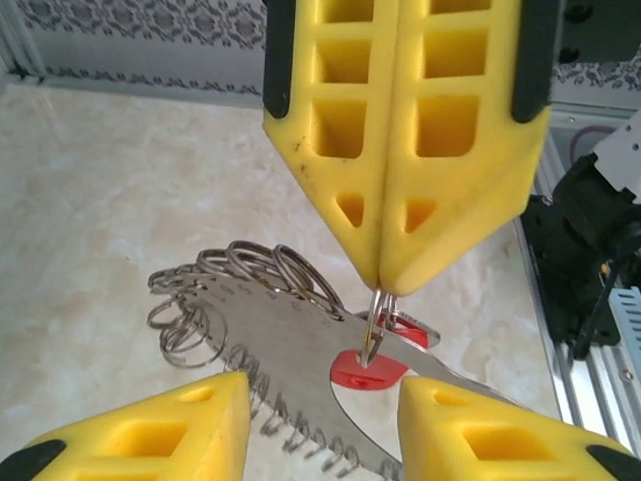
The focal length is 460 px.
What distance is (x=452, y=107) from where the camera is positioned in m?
0.077

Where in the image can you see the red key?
(371, 371)

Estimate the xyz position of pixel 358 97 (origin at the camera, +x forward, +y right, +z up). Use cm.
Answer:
(8.1, 0.7, 2.6)

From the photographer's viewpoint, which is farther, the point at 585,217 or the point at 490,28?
the point at 585,217

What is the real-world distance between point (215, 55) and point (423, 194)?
69.9 centimetres

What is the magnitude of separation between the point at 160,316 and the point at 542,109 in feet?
1.455

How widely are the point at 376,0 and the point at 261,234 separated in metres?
0.455

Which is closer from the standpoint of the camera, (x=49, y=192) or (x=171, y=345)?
(x=171, y=345)

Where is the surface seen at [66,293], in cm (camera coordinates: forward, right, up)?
(46.5, -25.9, -5.4)

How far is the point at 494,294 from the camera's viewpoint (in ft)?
1.638

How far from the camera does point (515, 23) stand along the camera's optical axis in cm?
7.1

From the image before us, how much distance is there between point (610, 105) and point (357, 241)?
31.59 inches

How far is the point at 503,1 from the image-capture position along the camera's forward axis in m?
0.072

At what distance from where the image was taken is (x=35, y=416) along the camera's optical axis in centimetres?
39.4

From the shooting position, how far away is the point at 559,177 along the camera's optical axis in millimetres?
615

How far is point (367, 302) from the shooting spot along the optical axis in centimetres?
48.3

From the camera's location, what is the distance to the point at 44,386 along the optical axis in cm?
40.9

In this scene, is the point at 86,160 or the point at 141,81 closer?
the point at 86,160
